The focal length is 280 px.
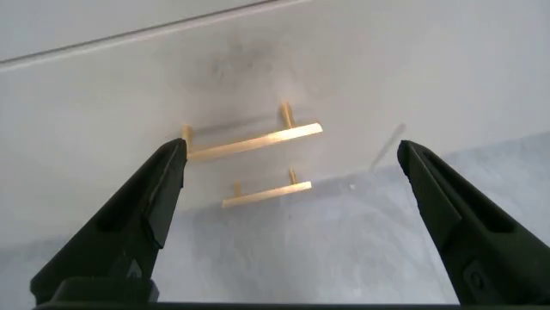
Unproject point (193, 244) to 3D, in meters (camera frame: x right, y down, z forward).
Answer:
(-0.195, 0.215, 0.687)

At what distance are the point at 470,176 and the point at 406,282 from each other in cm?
28.9

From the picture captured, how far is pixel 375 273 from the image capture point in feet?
2.01

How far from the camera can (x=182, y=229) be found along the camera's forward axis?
0.70m

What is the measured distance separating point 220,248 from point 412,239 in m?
0.44

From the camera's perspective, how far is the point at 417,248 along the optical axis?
2.034 ft

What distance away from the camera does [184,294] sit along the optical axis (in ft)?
2.14

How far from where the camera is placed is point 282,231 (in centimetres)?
66.0

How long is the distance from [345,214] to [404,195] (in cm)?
14.7

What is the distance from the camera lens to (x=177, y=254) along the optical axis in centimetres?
68.5

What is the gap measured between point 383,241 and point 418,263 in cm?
8.3

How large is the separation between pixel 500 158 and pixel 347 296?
1.599 ft

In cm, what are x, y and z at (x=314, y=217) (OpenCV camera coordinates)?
(9.2, 14.5, 66.1)

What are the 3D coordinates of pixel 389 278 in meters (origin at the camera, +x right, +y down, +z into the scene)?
(0.247, 0.264, 0.607)

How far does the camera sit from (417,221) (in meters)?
0.64

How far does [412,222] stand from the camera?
0.64 m

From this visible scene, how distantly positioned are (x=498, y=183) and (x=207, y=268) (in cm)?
70.3

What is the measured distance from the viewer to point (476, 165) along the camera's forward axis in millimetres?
671
